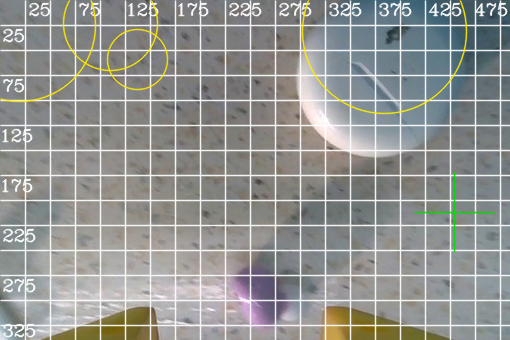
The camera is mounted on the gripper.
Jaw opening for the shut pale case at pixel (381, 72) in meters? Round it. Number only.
0.05

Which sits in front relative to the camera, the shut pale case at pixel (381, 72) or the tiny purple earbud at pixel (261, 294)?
shut pale case

